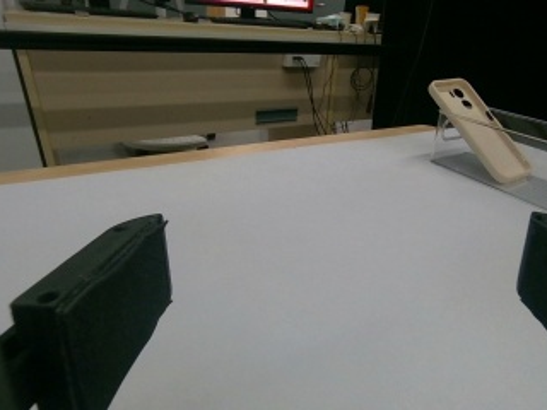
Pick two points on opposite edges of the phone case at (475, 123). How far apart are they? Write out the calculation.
Actual size ≈ 17.2 cm
Endpoints: (442, 80), (518, 179)
Apparent size = sqrt((518 - 442)^2 + (179 - 80)^2) = 125 px
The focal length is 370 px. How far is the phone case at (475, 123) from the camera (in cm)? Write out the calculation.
Distance from the camera = focal length * actual size / apparent size = 370 * 17.2 / 125 = 50.9 cm
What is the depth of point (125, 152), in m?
2.030
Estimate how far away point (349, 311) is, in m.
0.243
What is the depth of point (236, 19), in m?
1.692
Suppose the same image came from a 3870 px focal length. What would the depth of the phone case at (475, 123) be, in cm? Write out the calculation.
Distance from the camera = focal length * actual size / apparent size = 3870 * 17.2 / 125 = 532.5 cm
